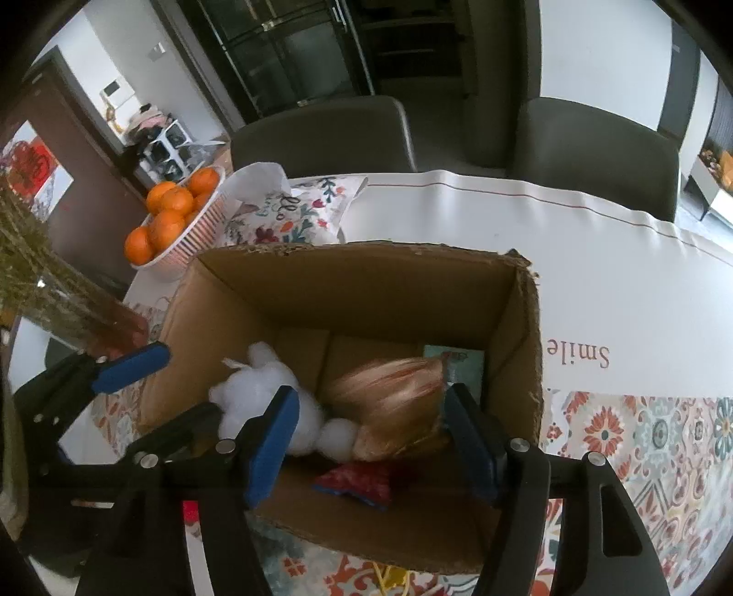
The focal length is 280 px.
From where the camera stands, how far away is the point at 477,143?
123.1cm

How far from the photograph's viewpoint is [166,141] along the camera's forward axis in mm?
1078

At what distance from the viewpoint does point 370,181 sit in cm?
40.3

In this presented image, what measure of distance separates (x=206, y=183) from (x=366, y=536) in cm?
57.7

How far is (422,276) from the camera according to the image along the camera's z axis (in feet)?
0.511

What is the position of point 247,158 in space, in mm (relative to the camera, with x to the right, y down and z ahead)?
(-246, -312, 460)

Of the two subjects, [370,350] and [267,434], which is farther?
[370,350]

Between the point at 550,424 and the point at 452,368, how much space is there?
0.390 feet

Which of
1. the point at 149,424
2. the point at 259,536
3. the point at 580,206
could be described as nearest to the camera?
the point at 149,424

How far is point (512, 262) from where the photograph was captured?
4.95 inches

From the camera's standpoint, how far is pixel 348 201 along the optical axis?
34.7cm

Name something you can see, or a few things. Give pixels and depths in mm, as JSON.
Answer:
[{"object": "red packet", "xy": [358, 486], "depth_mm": 158}, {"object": "floral pillow", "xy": [293, 216], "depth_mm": 323}, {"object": "white fluffy cotton toy", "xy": [261, 390], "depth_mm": 179}, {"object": "open cardboard box", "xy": [367, 289], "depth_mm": 185}]

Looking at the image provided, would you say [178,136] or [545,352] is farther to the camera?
[178,136]

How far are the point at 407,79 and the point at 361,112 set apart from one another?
2825 millimetres

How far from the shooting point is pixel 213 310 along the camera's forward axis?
214 millimetres

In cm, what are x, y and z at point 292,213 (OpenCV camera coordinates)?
(-9.8, -12.7, 32.4)

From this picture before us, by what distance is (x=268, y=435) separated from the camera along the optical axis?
8.2cm

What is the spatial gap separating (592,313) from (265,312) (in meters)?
0.354
